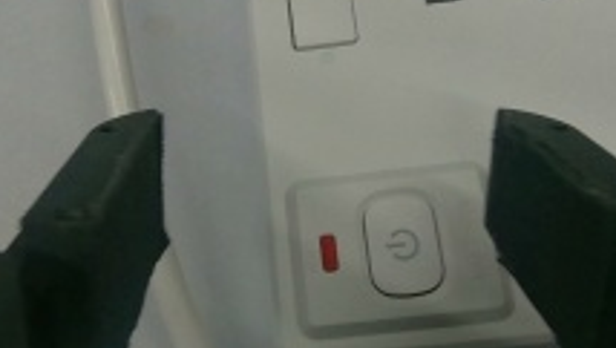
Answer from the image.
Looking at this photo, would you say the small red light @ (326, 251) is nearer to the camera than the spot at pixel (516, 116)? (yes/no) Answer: no
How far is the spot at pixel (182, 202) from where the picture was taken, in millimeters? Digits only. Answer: 150
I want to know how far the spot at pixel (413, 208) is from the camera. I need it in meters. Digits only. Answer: 0.119
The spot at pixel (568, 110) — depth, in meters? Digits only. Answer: 0.126
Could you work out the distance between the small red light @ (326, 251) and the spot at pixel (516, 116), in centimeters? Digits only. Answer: 4.3
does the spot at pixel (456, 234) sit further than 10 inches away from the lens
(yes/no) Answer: no
